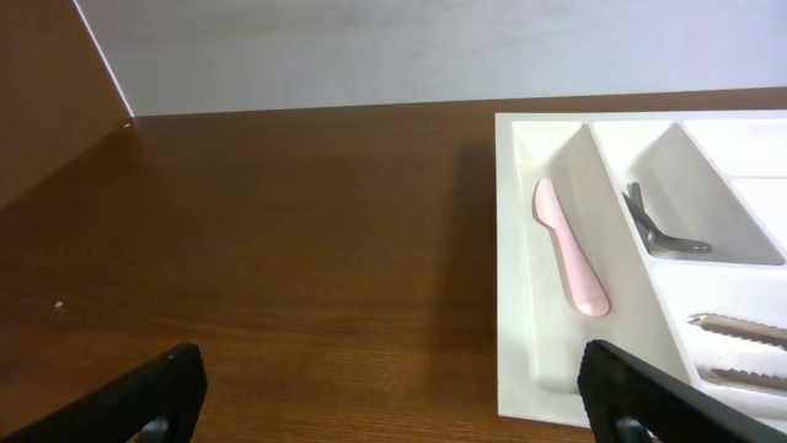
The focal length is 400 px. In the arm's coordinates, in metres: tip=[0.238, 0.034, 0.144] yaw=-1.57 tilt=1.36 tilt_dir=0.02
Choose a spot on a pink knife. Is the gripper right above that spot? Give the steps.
Pink knife: at (569, 246)
Spot straight below the gripper: below the picture
Offset right in the picture ≈ 0.135 m
Offset up in the picture ≈ 0.199 m
Picture right, in the arm's axes = (cos(yaw), sin(yaw)) = (cos(-1.57), sin(-1.57)) = (0.001, -1.000)
Picture up, in the arm's axes = (-sin(yaw), cos(yaw)) = (1.000, 0.001)
Move = offset right × picture right + offset up × picture up = 0.135 × (0.001, -1.000) + 0.199 × (1.000, 0.001) = (0.199, -0.135) m
Goal = tip + move = (0.238, 0.034) + (0.199, -0.135) = (0.437, -0.101) m
Distance to move = √(0.199² + (-0.135)²) = 0.240 m
Lined up (within 0.02 m)? 0.240 ≥ 0.02, so no
